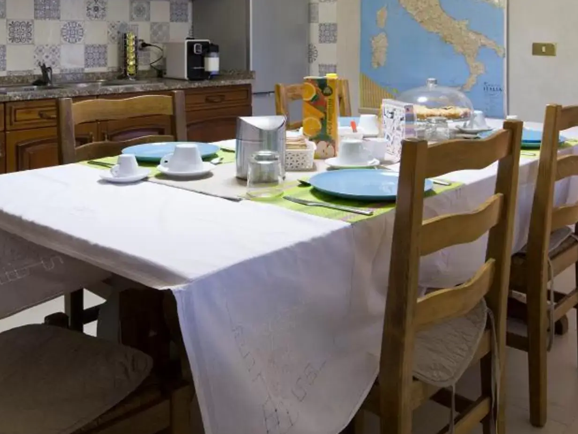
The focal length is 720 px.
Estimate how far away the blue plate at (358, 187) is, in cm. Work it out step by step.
Edges: (307, 183), (398, 183)
Physical span ≈ 20.9 cm
Apparent span = 398 - 307 = 91 px
Distance from the camera = focal length * physical span / apparent span = 720 * 20.9 / 91 = 165.4 cm
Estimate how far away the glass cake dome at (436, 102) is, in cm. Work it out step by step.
Edges: (399, 98), (469, 99)
Physical span ≈ 24.8 cm
Apparent span = sqrt((469 - 399)^2 + (99 - 98)^2) = 70 px
Distance from the camera = focal length * physical span / apparent span = 720 * 24.8 / 70 = 255.1 cm
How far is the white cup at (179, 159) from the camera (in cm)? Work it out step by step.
Edges: (159, 165), (205, 165)
Physical span ≈ 11.8 cm
Apparent span = 205 - 159 = 46 px
Distance from the camera = focal length * physical span / apparent span = 720 * 11.8 / 46 = 184.7 cm
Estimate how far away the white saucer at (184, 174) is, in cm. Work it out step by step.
Edges: (157, 174), (211, 171)
Physical span ≈ 13.7 cm
Apparent span = sqrt((211 - 157)^2 + (174 - 171)^2) = 54 px
Distance from the camera = focal length * physical span / apparent span = 720 * 13.7 / 54 = 182.7 cm
